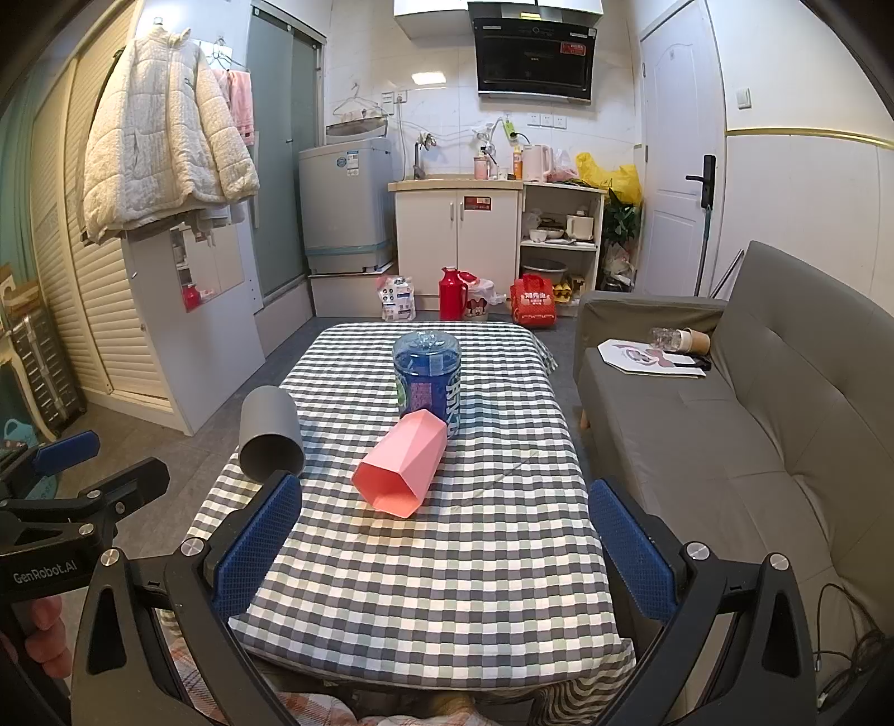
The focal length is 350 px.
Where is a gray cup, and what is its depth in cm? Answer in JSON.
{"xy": [271, 444], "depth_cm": 35.7}
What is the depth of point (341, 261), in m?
1.920
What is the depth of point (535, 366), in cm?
51.7
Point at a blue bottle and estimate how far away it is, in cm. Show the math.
Position in the image: (426, 356)
Endpoints: (396, 383), (459, 383)
Apparent span = 459 - 396 = 63 px
Real span ≈ 6.5 cm
Depth = focal length * real span / apparent span = 350 * 6.5 / 63 = 36.1 cm
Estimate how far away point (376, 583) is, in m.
0.237
